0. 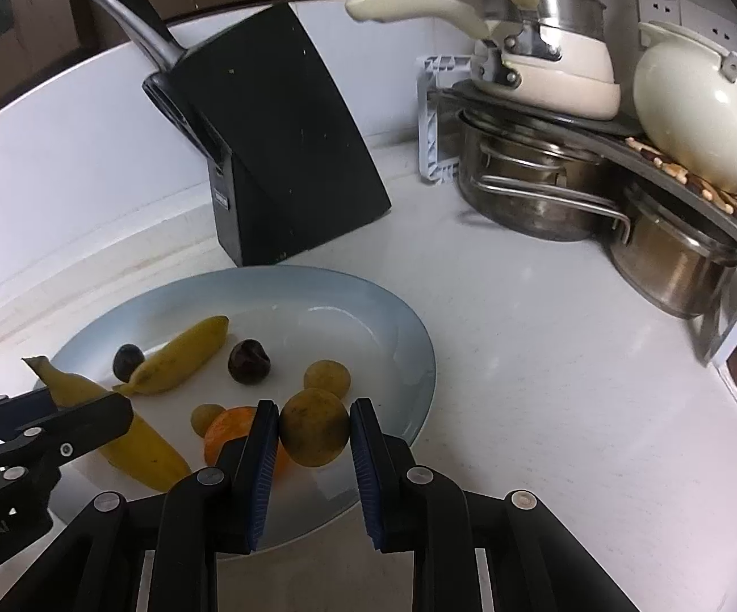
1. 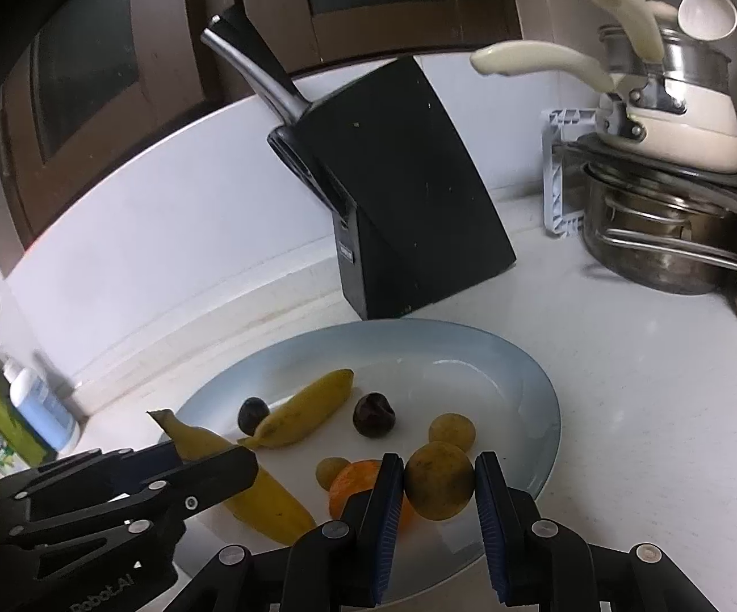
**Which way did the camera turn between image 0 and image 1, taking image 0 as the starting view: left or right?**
left

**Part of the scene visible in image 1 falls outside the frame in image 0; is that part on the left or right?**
left

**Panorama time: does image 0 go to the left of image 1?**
no

